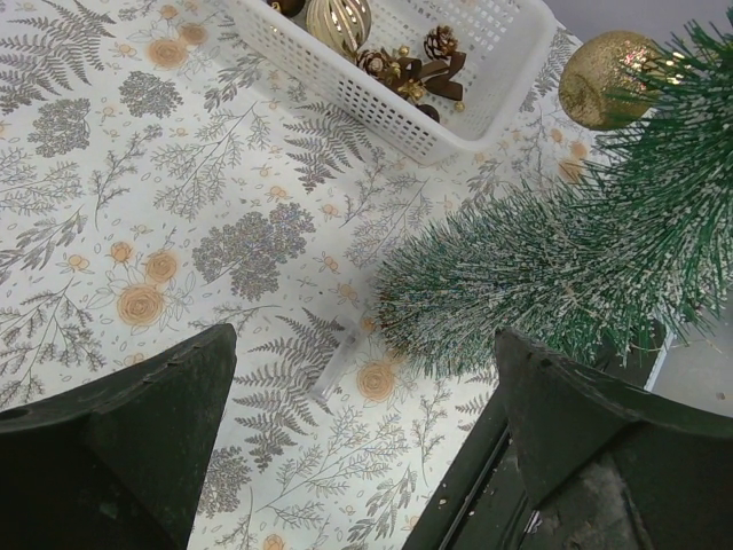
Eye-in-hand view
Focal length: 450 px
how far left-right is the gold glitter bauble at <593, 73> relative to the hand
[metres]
0.089m right.

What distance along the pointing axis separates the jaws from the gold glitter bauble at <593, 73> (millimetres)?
About 90mm.

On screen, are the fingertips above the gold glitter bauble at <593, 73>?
No.

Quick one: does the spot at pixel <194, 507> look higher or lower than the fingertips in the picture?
Lower.

